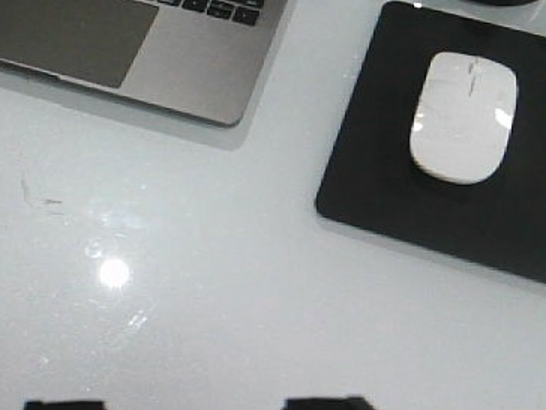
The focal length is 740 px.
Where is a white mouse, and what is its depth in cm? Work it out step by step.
Position in the image: (468, 96)
Edges: (418, 107), (508, 130)
Span in the image = √((508 − 418)² + (130 − 107)²) = 93 px
Actual span ≈ 5.5 cm
Depth = focal length × actual span / span in the image = 740 × 5.5 / 93 = 43.8 cm
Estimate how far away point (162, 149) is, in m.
0.48
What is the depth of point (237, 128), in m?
0.49
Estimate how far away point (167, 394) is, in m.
0.39
